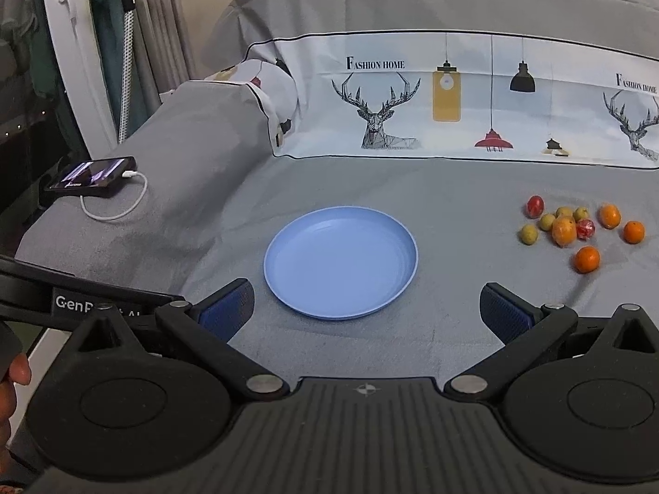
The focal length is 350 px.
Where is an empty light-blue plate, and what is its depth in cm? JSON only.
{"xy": [341, 262], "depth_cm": 45.4}
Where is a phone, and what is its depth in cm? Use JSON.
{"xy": [91, 176], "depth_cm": 35.2}
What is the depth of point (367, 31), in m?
0.685
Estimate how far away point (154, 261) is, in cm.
37.2
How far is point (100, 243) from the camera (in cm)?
30.2
